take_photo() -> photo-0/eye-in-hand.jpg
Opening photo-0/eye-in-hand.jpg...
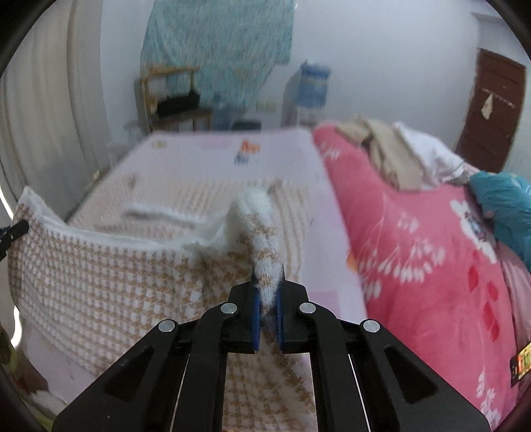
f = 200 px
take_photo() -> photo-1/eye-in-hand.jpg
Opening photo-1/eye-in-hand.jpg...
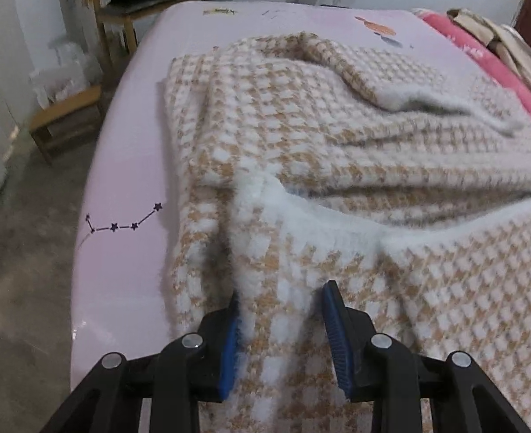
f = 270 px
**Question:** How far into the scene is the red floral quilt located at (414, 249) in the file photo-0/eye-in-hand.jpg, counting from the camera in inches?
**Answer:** 10.5 in, roughly.

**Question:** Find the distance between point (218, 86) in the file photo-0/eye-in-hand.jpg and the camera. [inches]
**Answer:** 56.2 in or so.

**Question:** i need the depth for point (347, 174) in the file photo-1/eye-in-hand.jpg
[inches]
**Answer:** Maybe 4.9 in.

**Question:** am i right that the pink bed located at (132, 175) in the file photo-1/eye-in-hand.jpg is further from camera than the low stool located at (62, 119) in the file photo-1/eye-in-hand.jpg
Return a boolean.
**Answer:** false

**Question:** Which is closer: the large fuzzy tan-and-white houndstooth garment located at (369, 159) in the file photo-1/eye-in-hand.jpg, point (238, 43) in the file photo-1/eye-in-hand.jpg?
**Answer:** That would be the large fuzzy tan-and-white houndstooth garment located at (369, 159) in the file photo-1/eye-in-hand.jpg.

